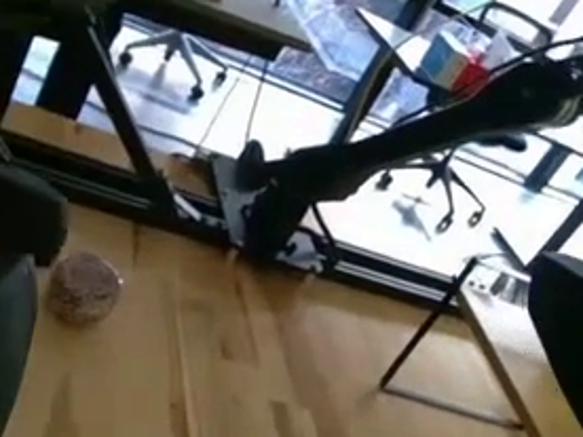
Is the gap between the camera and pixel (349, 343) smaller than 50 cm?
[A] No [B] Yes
[A] No

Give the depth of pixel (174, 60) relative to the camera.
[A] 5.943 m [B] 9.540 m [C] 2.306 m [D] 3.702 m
[D] 3.702 m

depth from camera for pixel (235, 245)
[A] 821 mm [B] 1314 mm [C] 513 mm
[A] 821 mm

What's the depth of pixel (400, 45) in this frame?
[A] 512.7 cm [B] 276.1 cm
[B] 276.1 cm

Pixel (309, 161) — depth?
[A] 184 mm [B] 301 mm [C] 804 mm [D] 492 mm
[C] 804 mm

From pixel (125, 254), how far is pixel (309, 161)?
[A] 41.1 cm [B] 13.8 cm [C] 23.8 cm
[C] 23.8 cm

